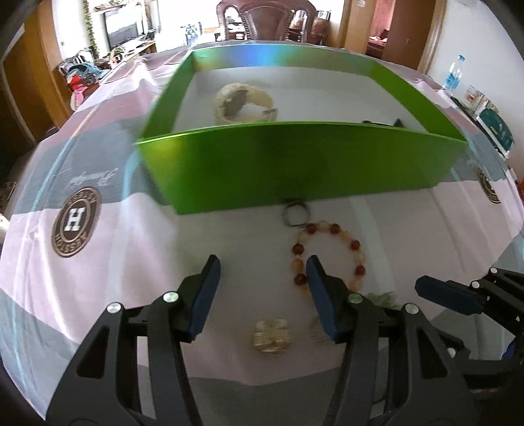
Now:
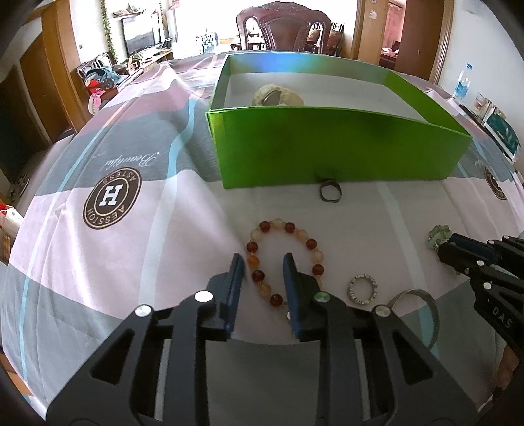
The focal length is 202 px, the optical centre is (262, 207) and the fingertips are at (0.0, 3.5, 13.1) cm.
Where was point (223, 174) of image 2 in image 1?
[172, 201]
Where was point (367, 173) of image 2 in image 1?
[341, 188]
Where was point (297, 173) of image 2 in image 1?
[256, 196]
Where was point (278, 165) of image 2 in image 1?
[231, 191]
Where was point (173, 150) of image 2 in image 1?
[129, 168]
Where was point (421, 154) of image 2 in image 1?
[409, 166]
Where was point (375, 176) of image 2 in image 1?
[352, 191]
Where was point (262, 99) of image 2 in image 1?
[224, 101]
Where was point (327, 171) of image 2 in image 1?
[292, 191]
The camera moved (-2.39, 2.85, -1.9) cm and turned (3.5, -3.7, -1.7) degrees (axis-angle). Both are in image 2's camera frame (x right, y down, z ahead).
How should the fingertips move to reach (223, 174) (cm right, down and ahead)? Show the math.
Match in image 1: (172, 201)
Lens distortion: small
With the camera's turn undone = (172, 201) rotated by (-3.5, 3.7, 1.7) degrees = (187, 211)
Shift in y = 211 - 174 = 37 px
Pixels from centre = 211 - 207 = 4 px
Depth = (focal length * move down - pixels from centre * move ahead) / shift = (202 * 2.85 - 4 * (-1.9)) / 37 = (575.7 - (-7.6)) / 37 = 583.3 / 37 = 15.8 cm
Right of the camera = (x - centre x) * depth / focal length = (223 - 262) * 15.8 / 202 = -3.1 cm
Down from the camera = (y - centre y) * depth / focal length = (174 - 207) * 15.8 / 202 = -2.6 cm
From the fingertips = (right, down, depth) - fingertips = (-3.1, -2.6, 15.8) - (0.0, 3.5, 13.1) = (-3.1, -6.1, 2.7) cm
Between the fingers? no
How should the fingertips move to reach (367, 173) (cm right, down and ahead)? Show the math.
Match in image 1: (341, 188)
Lens distortion: too large to triangulate
Depth: about 16.4 cm
Right of the camera: about 9.5 cm
Down from the camera: about -3.1 cm
From the fingertips = (right, down, depth) - fingertips = (9.5, -3.1, 16.4) - (0.0, 3.5, 13.1) = (9.5, -6.6, 3.3) cm
Between the fingers? no
